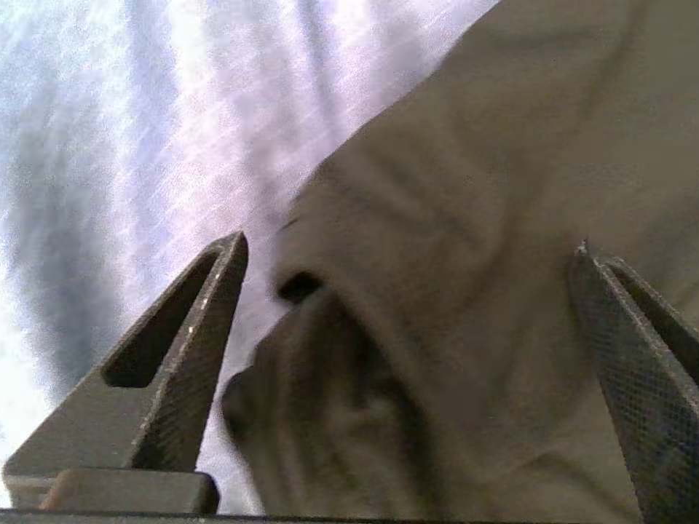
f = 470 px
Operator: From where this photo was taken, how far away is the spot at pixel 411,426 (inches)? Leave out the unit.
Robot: 3.8
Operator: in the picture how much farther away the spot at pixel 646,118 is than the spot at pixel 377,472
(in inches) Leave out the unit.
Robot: 1.1
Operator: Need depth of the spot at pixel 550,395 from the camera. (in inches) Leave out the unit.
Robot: 4.8
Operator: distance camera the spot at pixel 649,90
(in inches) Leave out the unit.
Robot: 4.8
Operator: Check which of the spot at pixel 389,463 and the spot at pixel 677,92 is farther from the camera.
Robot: spot at pixel 677,92
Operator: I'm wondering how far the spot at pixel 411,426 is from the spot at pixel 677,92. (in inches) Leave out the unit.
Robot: 4.4
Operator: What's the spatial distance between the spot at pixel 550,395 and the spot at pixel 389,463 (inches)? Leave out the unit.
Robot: 2.1
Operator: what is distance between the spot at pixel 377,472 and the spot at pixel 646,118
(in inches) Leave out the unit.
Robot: 4.5
